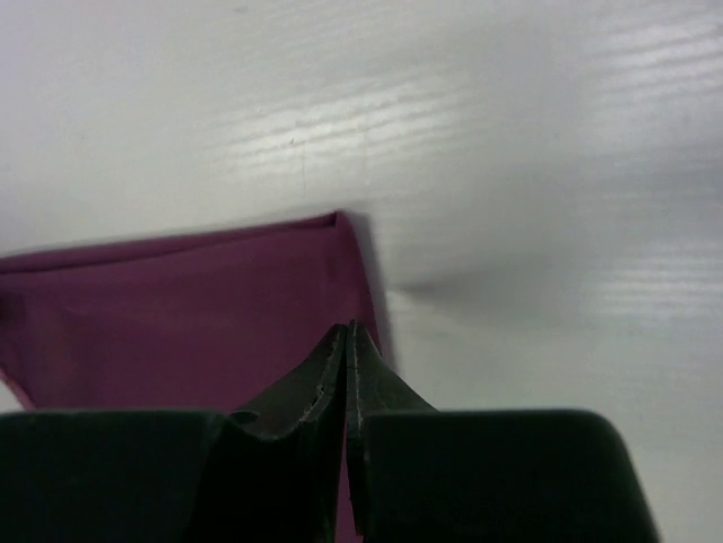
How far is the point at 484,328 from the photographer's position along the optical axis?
0.16 meters

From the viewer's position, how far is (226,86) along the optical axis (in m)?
0.16

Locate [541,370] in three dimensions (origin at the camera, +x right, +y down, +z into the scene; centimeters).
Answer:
(6.4, 3.4, 16.0)

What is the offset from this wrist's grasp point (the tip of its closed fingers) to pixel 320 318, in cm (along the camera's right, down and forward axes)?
(-1.3, -0.1, 3.4)

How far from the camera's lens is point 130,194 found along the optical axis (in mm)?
193

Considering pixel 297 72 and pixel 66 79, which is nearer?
pixel 297 72

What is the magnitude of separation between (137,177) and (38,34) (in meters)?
0.07

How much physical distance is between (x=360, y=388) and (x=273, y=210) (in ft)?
0.33

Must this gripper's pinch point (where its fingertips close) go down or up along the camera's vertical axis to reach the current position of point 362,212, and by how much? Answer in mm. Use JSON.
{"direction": "up", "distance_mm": 42}

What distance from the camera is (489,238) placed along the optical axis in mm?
149

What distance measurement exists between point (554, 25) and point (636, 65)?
0.97 inches

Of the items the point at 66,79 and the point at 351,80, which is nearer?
the point at 351,80

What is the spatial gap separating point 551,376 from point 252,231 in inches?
4.93

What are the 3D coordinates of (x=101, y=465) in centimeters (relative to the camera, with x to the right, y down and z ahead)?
(-1.9, 1.4, 3.2)

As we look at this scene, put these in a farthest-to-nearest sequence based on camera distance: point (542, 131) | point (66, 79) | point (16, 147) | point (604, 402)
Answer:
point (16, 147) > point (66, 79) > point (604, 402) > point (542, 131)

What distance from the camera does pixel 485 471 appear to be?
3.1 cm

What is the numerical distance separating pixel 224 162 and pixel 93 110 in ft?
0.21

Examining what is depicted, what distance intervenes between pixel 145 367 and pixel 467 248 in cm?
17.8

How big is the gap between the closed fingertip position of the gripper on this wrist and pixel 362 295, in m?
0.02

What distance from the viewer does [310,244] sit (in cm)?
17.0

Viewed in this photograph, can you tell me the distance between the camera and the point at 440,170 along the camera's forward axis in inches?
5.77

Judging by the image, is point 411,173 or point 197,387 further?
point 197,387

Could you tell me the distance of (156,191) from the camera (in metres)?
0.19

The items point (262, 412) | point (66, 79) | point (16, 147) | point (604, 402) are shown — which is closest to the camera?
point (262, 412)

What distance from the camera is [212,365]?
0.21 m

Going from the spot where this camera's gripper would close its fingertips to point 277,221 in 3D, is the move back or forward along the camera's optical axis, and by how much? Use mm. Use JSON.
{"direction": "forward", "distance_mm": 24}

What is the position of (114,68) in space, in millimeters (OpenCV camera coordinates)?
(-98, -81, 174)
